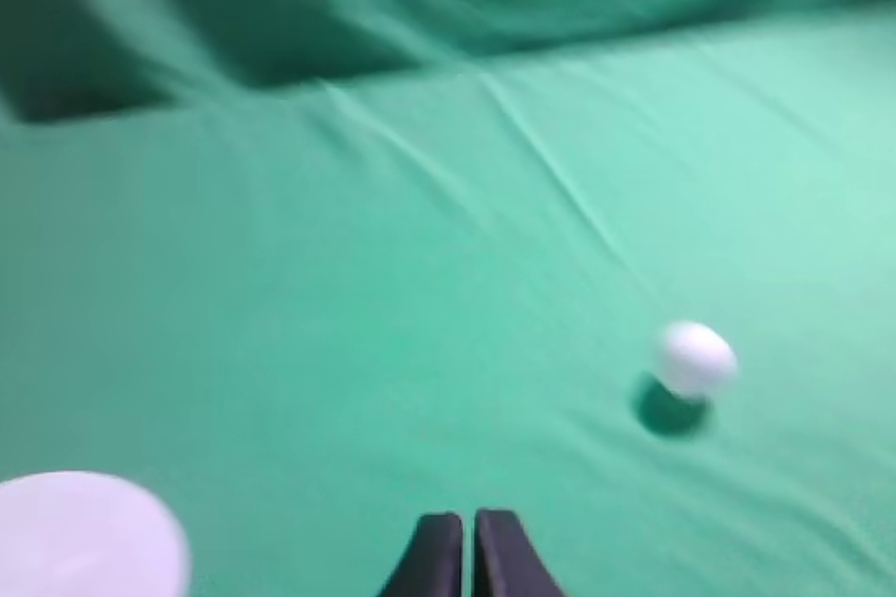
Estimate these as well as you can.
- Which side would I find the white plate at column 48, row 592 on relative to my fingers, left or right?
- Left.
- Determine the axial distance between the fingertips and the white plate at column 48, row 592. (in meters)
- ~0.185 metres.
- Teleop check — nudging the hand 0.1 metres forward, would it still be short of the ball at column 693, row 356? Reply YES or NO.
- YES.
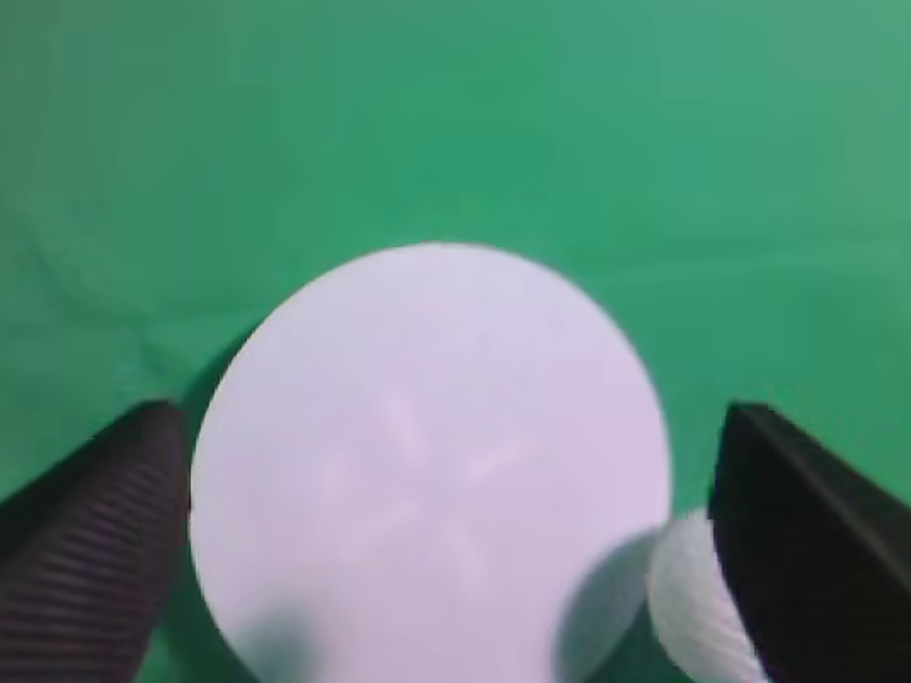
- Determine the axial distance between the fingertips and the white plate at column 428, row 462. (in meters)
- ~0.070 metres.
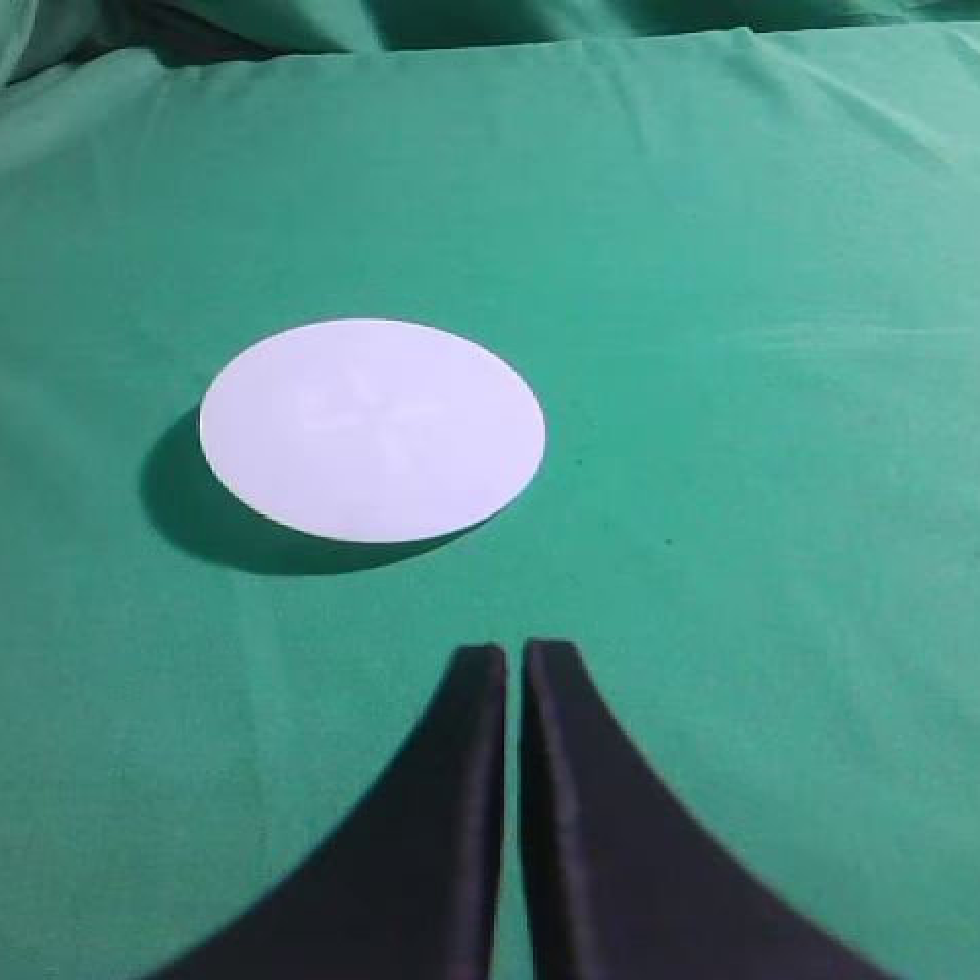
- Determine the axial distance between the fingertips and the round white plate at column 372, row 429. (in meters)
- ~0.223 metres.
